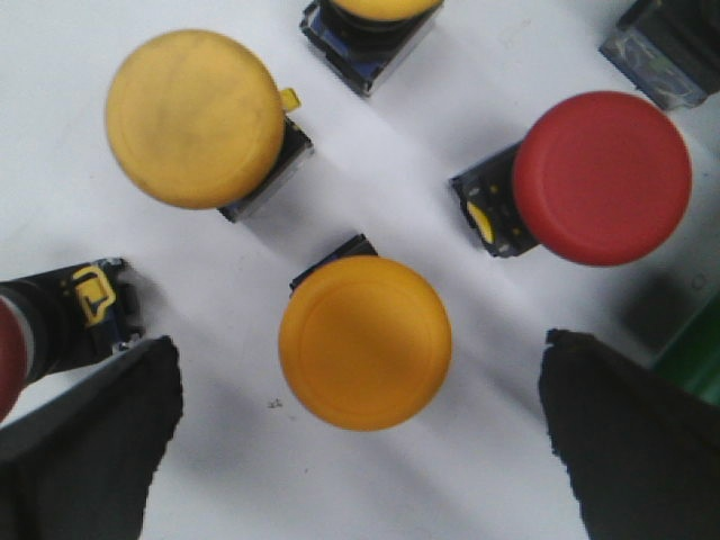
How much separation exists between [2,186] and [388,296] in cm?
14.9

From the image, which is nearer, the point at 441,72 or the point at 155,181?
the point at 155,181

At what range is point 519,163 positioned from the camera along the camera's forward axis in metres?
0.124

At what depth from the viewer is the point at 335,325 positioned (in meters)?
0.120

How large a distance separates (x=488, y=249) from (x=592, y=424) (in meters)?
0.079

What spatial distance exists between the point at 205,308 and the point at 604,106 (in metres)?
0.140

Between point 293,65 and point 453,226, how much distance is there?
79mm

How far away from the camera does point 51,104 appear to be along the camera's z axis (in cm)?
19.0

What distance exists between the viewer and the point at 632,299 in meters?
0.198

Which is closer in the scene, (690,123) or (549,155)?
(549,155)

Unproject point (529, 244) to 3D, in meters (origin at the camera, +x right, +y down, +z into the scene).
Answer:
(0.048, -0.001, 0.160)

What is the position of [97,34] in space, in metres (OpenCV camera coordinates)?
(-0.089, -0.072, 0.190)

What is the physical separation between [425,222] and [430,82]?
0.159 ft

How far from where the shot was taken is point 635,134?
12.1cm

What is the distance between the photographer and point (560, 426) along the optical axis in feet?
0.362

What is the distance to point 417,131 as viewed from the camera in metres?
0.194

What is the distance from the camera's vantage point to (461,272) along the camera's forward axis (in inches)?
7.75

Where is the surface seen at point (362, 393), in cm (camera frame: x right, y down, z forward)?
(0.0, 3.2, 12.0)

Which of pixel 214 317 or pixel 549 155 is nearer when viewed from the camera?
pixel 549 155

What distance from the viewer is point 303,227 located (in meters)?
0.194
